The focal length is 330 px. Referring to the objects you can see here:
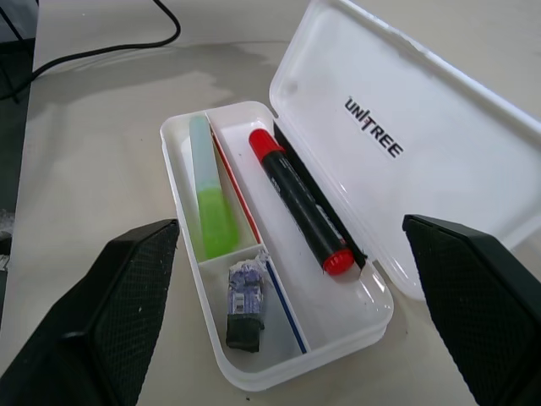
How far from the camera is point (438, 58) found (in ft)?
0.51

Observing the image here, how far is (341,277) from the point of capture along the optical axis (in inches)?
7.27

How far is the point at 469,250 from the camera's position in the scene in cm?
7.2

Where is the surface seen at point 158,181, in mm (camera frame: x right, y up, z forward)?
(-78, 16, 242)

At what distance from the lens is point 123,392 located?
64 mm

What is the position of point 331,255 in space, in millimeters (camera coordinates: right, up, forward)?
(35, -28, 177)

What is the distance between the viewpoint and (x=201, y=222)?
7.64 inches

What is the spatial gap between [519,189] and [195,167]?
0.17 m

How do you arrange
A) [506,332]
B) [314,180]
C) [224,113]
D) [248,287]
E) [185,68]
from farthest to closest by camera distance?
[185,68] → [224,113] → [314,180] → [248,287] → [506,332]

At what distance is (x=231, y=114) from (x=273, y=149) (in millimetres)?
60

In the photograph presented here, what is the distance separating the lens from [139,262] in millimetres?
73

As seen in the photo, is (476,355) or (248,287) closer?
(476,355)

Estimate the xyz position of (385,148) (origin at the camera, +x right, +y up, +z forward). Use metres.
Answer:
(0.065, 0.029, 0.179)

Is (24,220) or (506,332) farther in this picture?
(24,220)

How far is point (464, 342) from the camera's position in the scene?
0.07 meters

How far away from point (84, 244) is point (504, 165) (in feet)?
0.73

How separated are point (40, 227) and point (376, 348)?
21.2 centimetres

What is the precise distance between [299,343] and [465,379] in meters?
0.10

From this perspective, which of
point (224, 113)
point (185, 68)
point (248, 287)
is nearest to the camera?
point (248, 287)

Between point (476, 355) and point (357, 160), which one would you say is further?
point (357, 160)

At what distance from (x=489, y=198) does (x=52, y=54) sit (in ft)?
1.36

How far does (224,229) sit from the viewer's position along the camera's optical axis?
0.19 metres

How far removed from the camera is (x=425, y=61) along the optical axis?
15.9 cm
